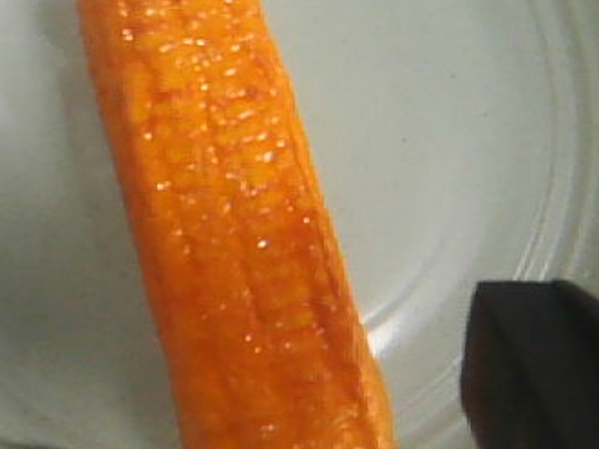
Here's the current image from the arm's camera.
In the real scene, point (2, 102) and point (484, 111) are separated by 0.111 metres, point to point.
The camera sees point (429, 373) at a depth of 0.202 metres.
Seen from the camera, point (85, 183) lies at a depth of 0.190 metres.
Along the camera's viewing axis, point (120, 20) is 0.162 metres out.
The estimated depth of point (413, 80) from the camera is 0.210 metres.
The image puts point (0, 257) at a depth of 0.184 metres.
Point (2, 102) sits 0.187 metres from the camera.
